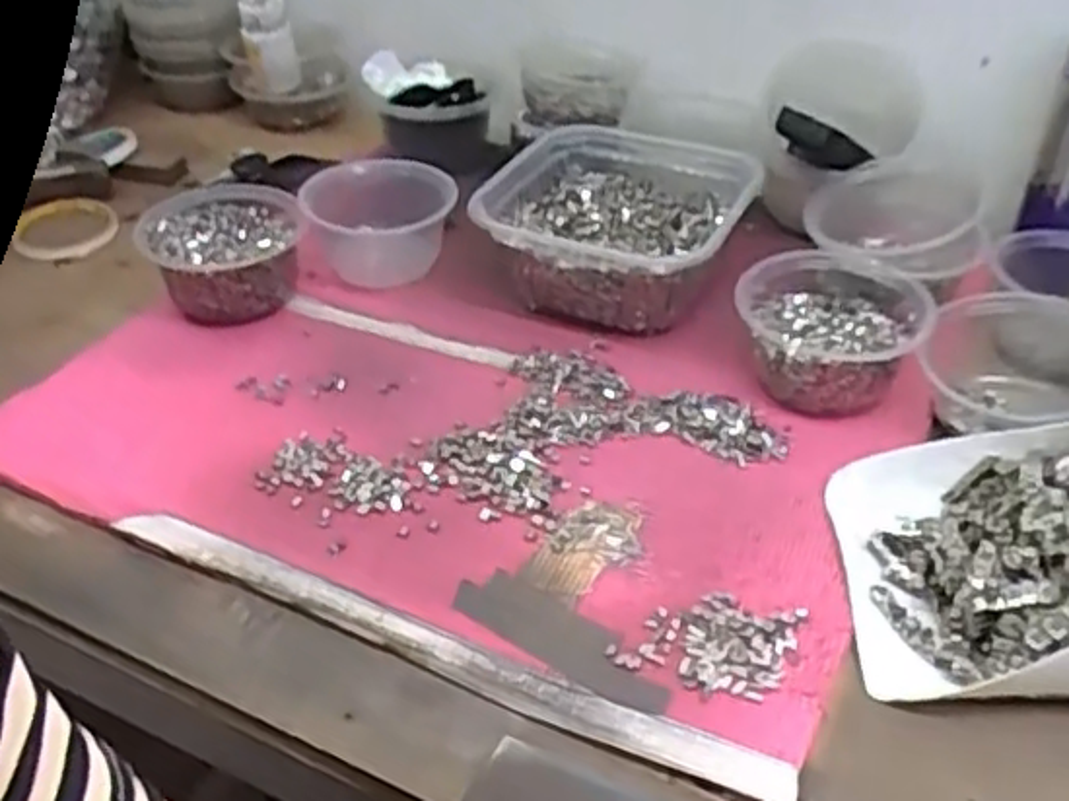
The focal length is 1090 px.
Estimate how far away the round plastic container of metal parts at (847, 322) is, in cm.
67.8
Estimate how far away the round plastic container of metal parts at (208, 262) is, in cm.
76.7
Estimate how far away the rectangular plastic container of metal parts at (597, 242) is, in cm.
77.2
